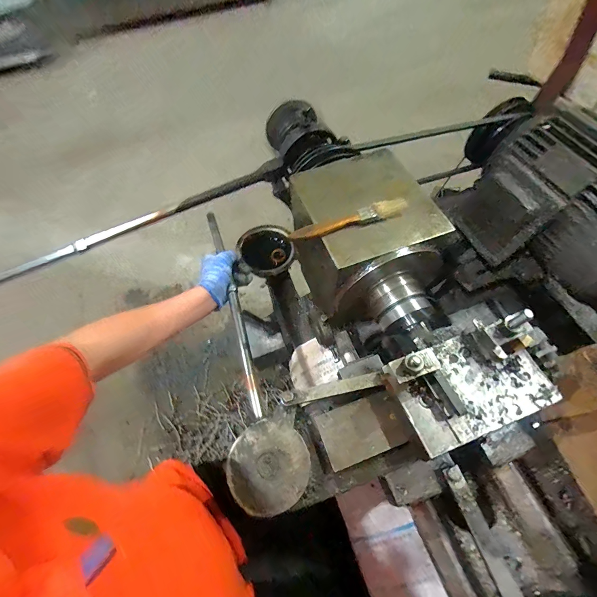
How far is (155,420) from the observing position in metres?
1.264

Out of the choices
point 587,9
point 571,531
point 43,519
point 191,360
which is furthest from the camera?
point 191,360

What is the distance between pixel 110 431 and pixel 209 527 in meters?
1.047

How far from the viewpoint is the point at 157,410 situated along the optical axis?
50.26 inches

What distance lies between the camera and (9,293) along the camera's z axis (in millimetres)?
560

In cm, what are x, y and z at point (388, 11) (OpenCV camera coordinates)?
(16.9, -53.7, 58.1)

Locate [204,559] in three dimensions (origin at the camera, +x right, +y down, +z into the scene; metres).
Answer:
(-0.109, 0.301, 0.358)

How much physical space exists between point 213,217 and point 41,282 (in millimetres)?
333

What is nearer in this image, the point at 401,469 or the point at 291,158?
the point at 401,469

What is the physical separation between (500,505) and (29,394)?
0.535m

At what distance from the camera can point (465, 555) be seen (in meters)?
0.372

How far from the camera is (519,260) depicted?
555 mm

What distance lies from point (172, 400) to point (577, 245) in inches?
53.38

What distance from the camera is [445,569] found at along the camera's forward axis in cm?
35.0

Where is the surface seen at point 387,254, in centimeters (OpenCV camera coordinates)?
(10.4, -5.2, 36.2)

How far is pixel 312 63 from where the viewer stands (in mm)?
570

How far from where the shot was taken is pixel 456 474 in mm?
368

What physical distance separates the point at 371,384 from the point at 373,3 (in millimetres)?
659

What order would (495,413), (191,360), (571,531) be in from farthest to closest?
(191,360)
(571,531)
(495,413)

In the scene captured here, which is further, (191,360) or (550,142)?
(191,360)

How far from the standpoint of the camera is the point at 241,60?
0.443 metres

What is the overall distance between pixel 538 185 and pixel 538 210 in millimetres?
36

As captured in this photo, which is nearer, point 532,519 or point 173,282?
point 532,519
